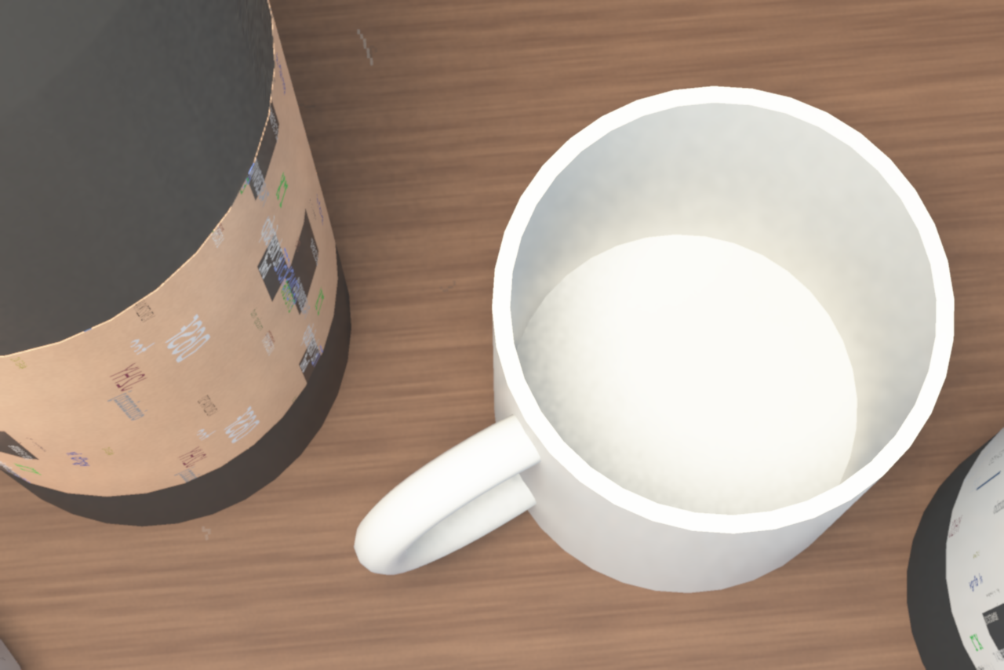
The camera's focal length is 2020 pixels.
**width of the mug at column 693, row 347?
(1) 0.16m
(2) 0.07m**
2

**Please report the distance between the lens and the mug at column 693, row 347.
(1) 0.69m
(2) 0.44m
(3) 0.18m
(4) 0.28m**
2

